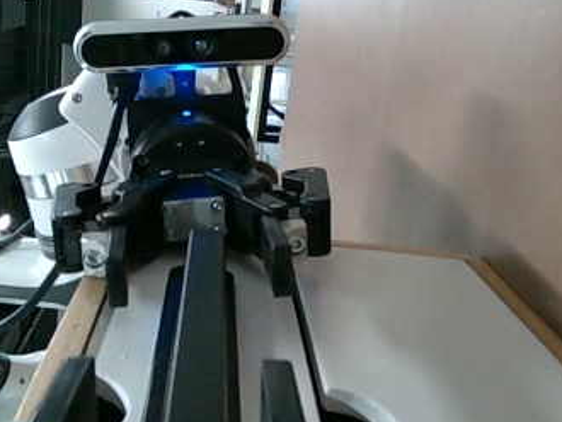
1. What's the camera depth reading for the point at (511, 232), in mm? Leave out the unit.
349
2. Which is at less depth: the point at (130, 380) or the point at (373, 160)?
point at (130, 380)
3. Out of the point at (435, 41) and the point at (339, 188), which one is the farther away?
point at (339, 188)
